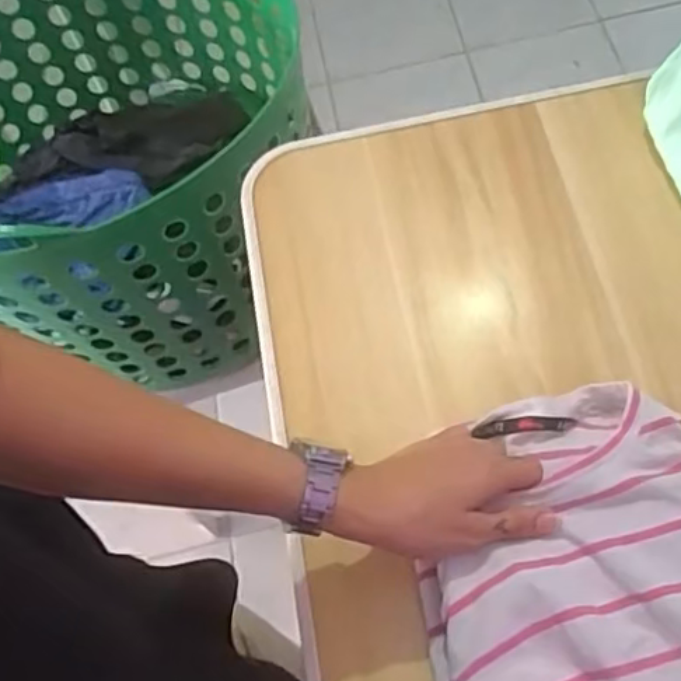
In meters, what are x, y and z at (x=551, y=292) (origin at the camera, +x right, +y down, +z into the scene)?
(0.149, -0.035, 0.551)

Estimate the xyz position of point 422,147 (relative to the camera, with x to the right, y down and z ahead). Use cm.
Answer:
(6.5, -14.9, 61.7)

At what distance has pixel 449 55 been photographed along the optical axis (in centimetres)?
163.8

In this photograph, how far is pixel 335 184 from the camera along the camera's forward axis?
24.25 inches

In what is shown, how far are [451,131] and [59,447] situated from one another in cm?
37.7

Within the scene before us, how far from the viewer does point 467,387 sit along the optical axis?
53.6cm

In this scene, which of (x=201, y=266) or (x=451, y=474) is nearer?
(x=451, y=474)

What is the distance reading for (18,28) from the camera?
0.952 meters

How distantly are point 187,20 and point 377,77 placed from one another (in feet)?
2.601

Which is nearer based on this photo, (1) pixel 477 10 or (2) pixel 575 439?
(2) pixel 575 439

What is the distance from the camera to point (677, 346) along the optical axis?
516 mm

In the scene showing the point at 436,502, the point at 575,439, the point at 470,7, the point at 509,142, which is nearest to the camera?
the point at 436,502

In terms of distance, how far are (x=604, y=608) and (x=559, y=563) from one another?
0.108 feet

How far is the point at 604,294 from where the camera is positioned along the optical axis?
1.770 ft

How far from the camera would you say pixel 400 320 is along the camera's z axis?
561 millimetres

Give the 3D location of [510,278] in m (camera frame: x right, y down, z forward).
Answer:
(0.122, -0.045, 0.562)

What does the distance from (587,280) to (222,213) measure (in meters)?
0.350

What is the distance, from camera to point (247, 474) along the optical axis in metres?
0.406

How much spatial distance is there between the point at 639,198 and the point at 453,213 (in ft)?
0.454

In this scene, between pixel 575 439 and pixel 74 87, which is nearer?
pixel 575 439

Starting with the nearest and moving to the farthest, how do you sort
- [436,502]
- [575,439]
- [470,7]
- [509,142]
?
[436,502], [575,439], [509,142], [470,7]

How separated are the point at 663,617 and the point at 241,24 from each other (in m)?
0.767

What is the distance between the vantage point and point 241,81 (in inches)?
38.98
